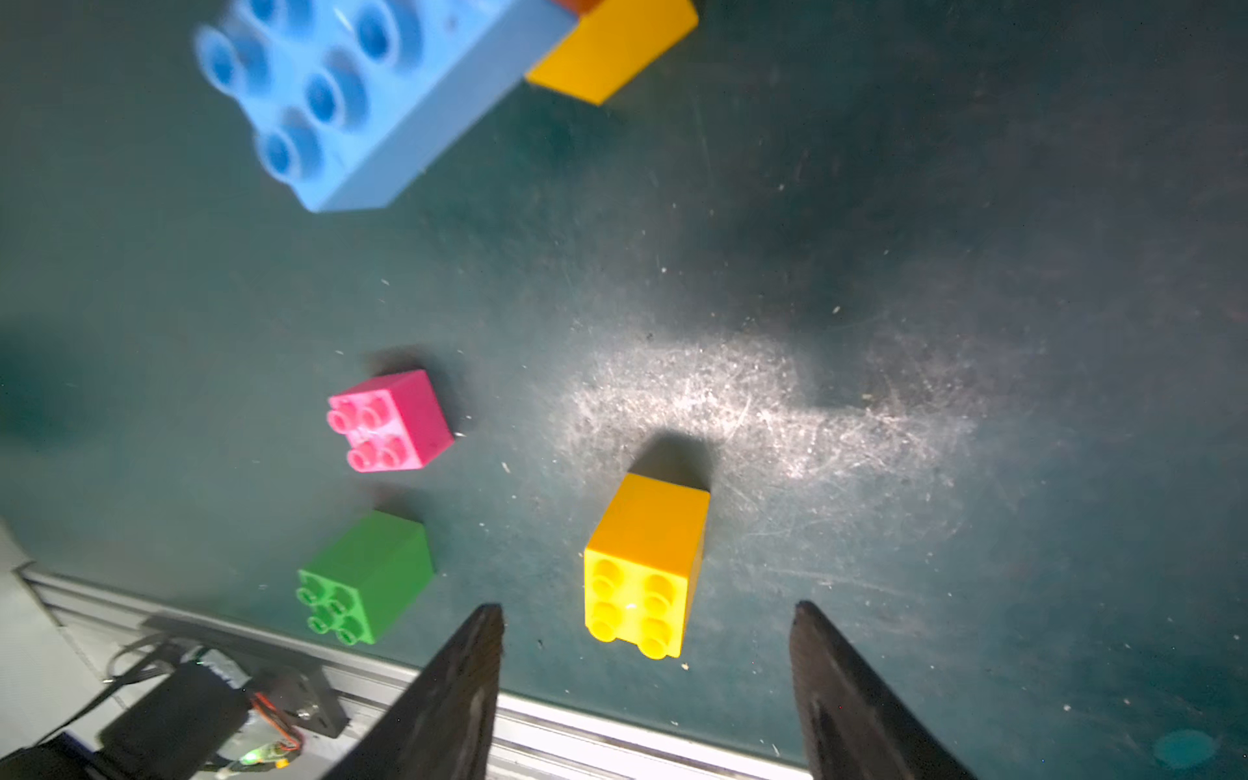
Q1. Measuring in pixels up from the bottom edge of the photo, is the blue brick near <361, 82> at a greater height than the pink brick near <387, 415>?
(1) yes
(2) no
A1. (1) yes

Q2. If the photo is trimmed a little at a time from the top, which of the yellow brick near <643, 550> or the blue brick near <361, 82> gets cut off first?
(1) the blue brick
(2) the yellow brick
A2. (1) the blue brick

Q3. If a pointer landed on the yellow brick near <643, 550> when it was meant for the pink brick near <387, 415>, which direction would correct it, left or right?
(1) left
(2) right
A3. (1) left

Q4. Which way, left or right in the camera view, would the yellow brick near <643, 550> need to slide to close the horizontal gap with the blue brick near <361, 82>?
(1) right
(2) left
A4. (2) left

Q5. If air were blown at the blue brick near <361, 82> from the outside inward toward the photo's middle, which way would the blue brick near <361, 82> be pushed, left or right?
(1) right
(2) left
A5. (1) right

